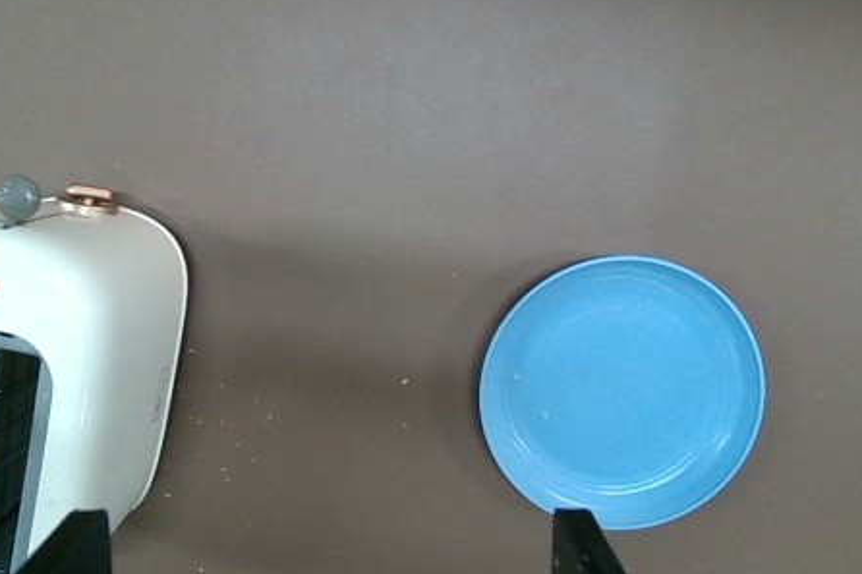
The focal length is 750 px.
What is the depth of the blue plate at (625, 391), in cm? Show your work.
Real span ≈ 20.1 cm
Opposite edges: (487, 347), (758, 434)
Span in the image = √((758 - 487)² + (434 - 347)²) = 285 px
Depth = focal length · real span / span in the image = 750 · 20.1 / 285 = 52.9 cm
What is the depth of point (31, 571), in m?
0.124
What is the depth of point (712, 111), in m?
0.522
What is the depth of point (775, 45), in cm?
51.7
